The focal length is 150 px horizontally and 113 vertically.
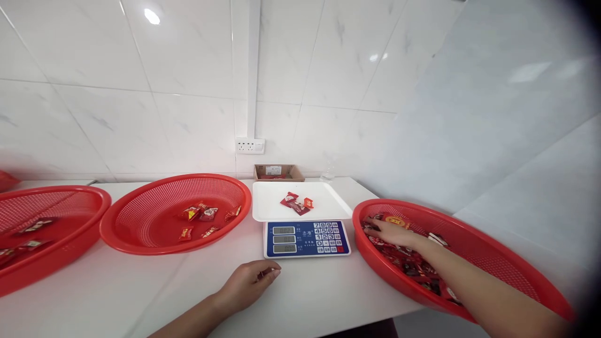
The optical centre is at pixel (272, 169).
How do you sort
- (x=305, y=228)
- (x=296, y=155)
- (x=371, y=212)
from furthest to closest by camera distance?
(x=296, y=155) > (x=371, y=212) > (x=305, y=228)

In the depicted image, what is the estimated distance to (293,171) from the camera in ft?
2.426

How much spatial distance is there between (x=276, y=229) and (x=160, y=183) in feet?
1.265

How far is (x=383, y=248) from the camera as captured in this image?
0.404 metres

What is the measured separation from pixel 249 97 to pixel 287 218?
52.7 cm

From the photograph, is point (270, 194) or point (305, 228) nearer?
point (305, 228)

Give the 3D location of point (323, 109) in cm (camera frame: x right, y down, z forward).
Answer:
(20.3, -31.7, 58.7)

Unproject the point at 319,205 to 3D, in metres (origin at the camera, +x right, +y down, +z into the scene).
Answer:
(0.147, 0.146, 0.463)

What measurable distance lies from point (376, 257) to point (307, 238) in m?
0.154

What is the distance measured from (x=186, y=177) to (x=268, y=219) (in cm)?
30.2

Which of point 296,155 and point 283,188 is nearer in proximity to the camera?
point 283,188

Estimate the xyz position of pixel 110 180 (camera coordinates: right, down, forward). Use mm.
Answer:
(-739, 62, 677)

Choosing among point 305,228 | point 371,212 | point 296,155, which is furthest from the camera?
point 296,155

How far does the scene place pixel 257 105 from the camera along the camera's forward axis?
0.536m

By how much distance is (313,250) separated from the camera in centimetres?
38.7

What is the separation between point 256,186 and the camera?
20.87 inches

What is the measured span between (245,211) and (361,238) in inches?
11.54

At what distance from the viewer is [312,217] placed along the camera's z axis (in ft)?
1.367

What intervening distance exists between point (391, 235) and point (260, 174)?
54.2 centimetres

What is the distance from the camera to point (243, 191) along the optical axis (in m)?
0.468

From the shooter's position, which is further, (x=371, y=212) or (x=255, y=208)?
(x=371, y=212)

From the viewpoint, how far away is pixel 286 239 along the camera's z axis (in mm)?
394

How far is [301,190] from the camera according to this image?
534 millimetres
